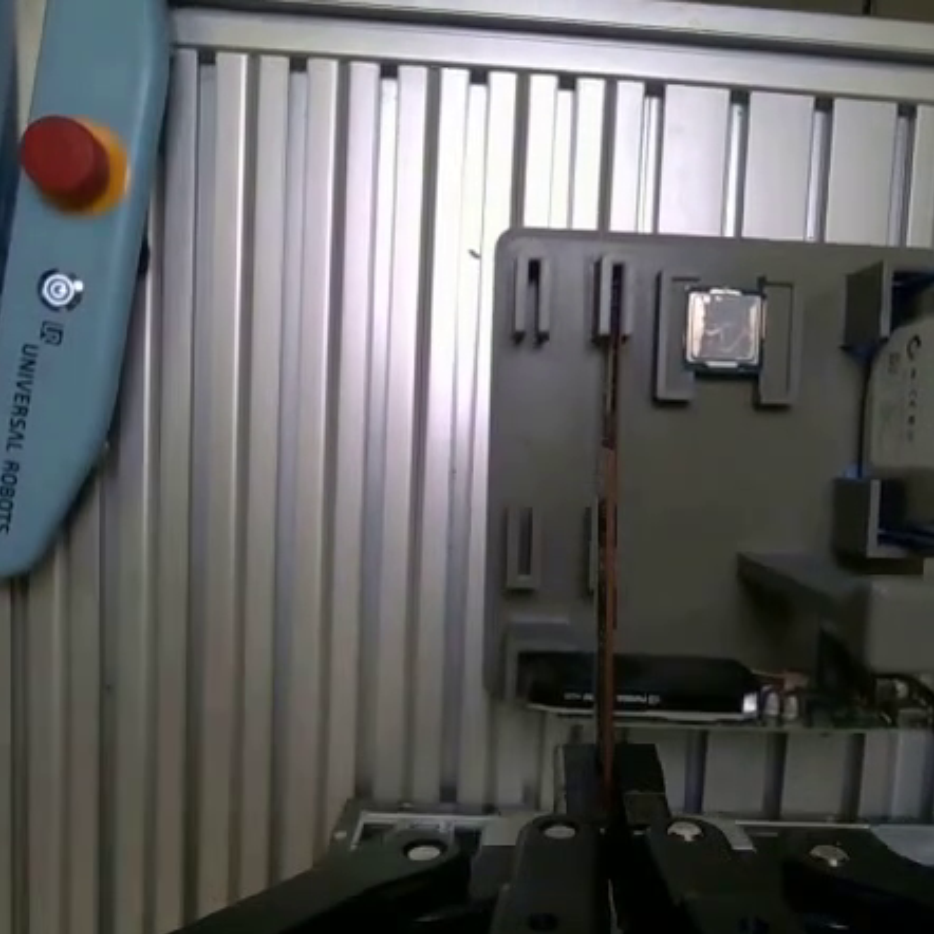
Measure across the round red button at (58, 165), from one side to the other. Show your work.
Real size: about 3.0 cm
Edges: (36, 185), (95, 133)
Size in pixels = sqrt((95 - 36)^2 + (185 - 133)^2) = 79 px
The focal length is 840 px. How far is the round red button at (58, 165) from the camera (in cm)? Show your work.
Depth = focal length * real size / size in pixels = 840 * 3.0 / 79 = 31.9 cm
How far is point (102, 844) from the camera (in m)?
0.390
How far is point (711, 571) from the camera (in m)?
0.386
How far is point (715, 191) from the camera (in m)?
0.378
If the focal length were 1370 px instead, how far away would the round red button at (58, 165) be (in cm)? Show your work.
Depth = focal length * real size / size in pixels = 1370 * 3.0 / 79 = 52.0 cm
